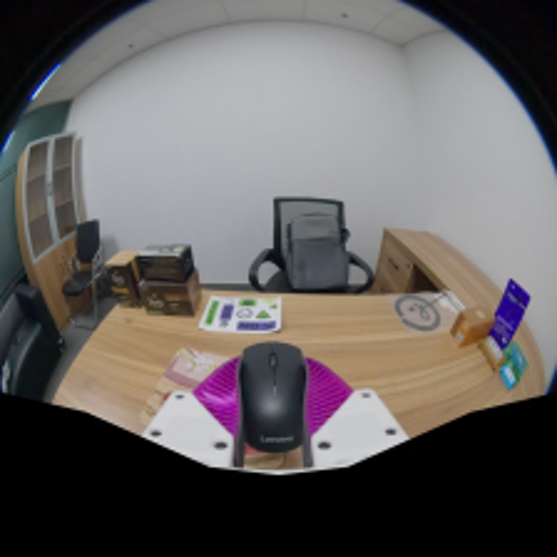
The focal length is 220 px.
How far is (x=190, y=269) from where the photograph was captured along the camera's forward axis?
0.510 metres

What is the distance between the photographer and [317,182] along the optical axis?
1480mm

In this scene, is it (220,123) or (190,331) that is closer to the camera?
(190,331)

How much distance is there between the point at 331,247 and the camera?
1.125m

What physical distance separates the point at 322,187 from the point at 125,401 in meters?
1.633

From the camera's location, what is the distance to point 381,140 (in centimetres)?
127.0

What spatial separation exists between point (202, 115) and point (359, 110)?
1.168m

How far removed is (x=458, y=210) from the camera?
97.9cm

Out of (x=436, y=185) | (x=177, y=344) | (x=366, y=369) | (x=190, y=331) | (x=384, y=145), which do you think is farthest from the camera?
(x=384, y=145)

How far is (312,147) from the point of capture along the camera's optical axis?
1.350 meters

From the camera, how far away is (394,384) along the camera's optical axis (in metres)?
0.349

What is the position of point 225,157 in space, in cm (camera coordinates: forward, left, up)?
(139.2, 39.6, 87.9)

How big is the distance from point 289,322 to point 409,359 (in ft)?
0.992

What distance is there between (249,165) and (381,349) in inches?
57.48

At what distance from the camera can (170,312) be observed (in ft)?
1.693

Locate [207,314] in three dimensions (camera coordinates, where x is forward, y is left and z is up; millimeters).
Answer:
(536, 184, -95)

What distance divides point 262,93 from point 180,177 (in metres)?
0.911

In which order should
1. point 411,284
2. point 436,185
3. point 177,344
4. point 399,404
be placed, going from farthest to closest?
point 436,185
point 411,284
point 177,344
point 399,404

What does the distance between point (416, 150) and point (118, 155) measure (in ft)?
8.427

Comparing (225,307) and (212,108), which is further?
(212,108)

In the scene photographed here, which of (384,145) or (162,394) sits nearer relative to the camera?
(162,394)

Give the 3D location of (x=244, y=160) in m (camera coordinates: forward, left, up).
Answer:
(1.405, 0.247, 0.850)

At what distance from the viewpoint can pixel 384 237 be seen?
1.270 m
